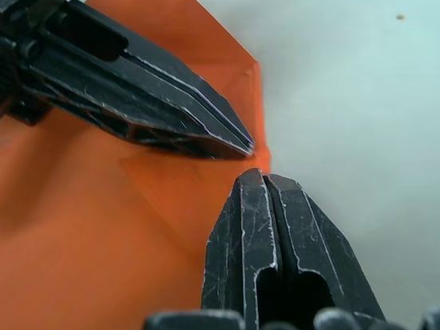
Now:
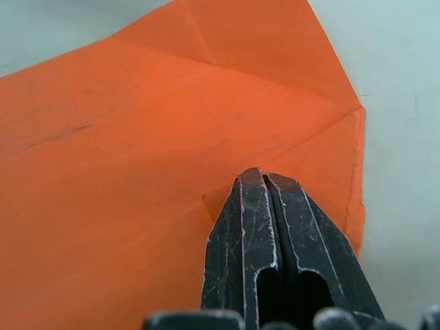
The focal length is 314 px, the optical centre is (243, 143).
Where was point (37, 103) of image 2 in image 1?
out of view
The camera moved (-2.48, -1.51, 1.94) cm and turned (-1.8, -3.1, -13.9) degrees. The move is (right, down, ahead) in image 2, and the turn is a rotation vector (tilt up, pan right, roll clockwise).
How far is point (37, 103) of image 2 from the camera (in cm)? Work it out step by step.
Same point in image 1: out of view, so can't triangulate
Depth ≈ 12.1 cm
